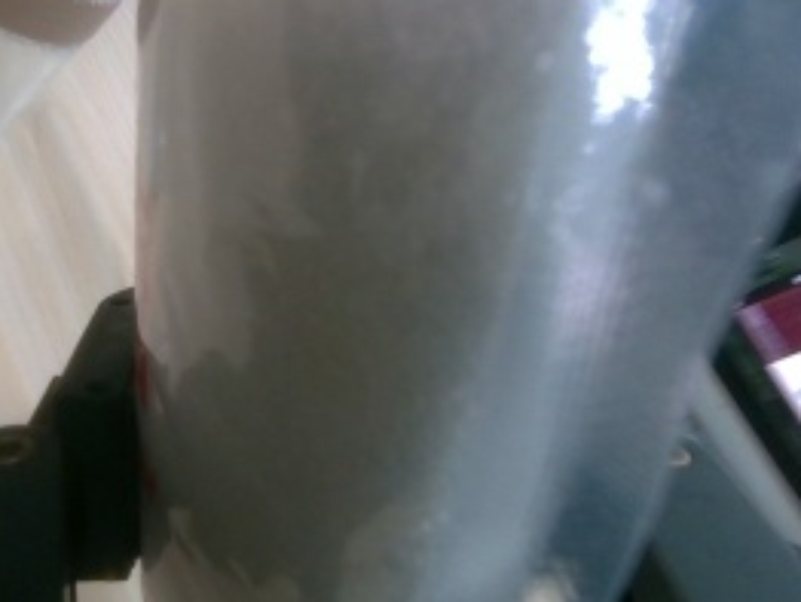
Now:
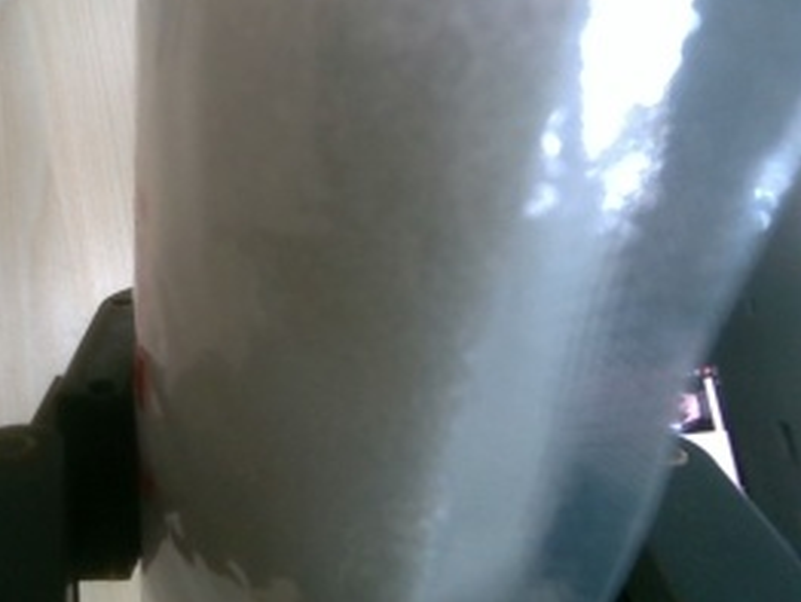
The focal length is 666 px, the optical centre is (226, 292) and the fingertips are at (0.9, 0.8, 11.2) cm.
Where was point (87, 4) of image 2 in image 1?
[108, 90]
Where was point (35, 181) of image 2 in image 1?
[104, 263]
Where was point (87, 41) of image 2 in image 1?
[117, 123]
